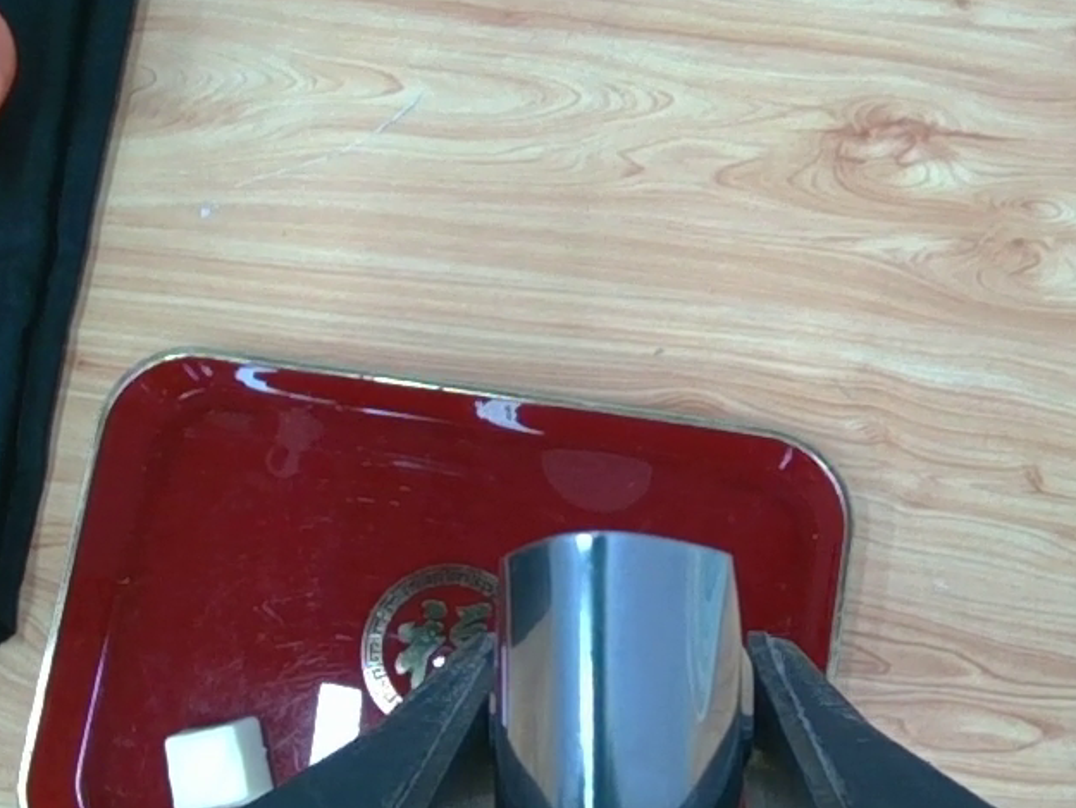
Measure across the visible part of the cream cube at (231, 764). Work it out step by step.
Real span ≈ 3.0 cm
Edge pixels: (168, 779), (267, 756)
Span in the image = √((267 - 168)² + (779 - 756)²) = 102 px
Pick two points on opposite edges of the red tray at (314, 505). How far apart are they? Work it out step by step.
Real span ≈ 22.9 cm
Edge pixels: (52, 641), (754, 434)
Span in the image = √((754 - 52)² + (641 - 434)²) = 732 px
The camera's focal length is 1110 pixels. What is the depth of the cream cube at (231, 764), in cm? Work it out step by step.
Depth = focal length × real span / span in the image = 1110 × 3.0 / 102 = 32.6 cm
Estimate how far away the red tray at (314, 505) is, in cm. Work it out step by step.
Depth = focal length × real span / span in the image = 1110 × 22.9 / 732 = 34.7 cm
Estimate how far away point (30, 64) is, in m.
0.380
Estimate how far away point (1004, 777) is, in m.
0.345
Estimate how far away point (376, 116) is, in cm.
38.4
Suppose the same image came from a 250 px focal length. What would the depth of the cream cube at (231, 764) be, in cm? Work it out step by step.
Depth = focal length × real span / span in the image = 250 × 3.0 / 102 = 7.4 cm
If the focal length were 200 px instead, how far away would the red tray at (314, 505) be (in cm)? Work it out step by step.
Depth = focal length × real span / span in the image = 200 × 22.9 / 732 = 6.3 cm
